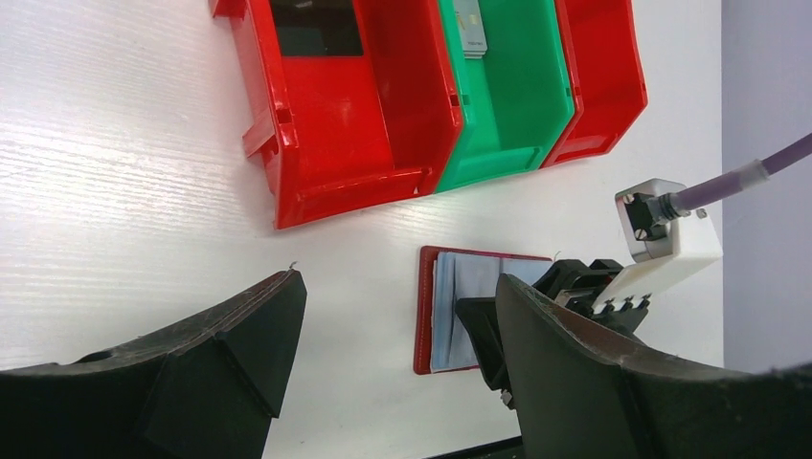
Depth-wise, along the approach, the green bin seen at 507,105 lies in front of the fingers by 0.245 meters.
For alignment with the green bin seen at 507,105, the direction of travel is right.
